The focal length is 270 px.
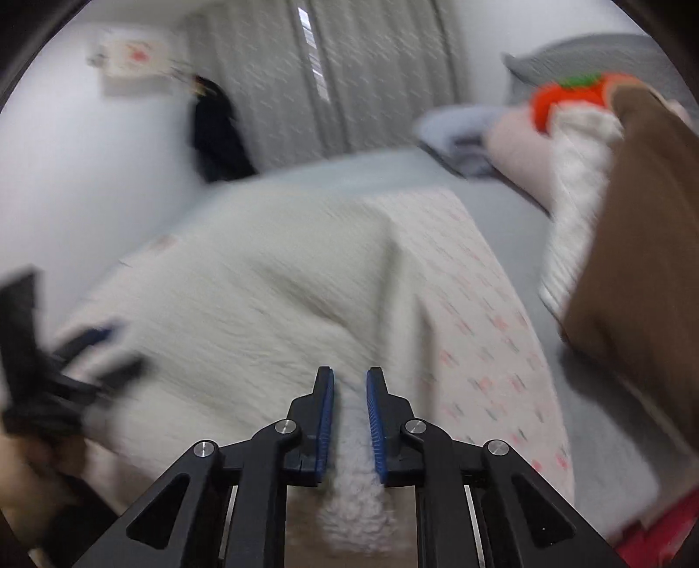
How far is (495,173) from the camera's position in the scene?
2.202ft

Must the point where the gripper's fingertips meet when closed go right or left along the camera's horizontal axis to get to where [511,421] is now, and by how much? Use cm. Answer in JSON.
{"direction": "right", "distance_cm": 12.6}

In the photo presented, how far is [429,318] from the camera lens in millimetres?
276

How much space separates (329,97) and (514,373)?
250.3cm

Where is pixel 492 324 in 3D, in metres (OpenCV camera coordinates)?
(0.144, 0.017, 0.252)

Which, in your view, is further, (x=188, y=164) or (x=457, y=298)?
(x=188, y=164)

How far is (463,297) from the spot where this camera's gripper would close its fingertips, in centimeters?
21.1

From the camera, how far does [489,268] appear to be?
0.32 meters

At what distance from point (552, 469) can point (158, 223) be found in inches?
93.04

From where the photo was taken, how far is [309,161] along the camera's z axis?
219.6 cm

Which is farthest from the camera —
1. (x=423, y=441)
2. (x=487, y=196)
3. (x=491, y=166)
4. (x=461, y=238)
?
(x=491, y=166)

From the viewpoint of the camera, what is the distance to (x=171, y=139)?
1.62m

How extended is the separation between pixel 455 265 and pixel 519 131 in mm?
488

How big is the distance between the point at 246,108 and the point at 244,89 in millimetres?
201

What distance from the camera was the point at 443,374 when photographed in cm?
22.2

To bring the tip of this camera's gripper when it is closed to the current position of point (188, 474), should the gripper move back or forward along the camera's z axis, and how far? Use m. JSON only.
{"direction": "back", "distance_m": 0.076}

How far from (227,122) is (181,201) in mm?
834

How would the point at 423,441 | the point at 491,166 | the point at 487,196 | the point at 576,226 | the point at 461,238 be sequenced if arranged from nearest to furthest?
the point at 423,441, the point at 576,226, the point at 461,238, the point at 487,196, the point at 491,166

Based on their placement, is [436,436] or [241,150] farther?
[241,150]

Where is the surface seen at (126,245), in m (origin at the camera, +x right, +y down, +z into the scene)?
(-1.534, -0.427, 1.331)

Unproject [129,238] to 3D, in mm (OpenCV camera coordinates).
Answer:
(-1530, -480, 1355)

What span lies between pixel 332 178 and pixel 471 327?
874mm

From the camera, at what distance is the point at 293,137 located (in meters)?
2.06

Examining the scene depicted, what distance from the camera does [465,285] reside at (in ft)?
1.00

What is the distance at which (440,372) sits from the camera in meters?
0.22

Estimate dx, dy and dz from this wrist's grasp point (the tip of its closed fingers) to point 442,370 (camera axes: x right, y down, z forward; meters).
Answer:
(0.079, 0.019, 0.096)

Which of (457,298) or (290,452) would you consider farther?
(457,298)
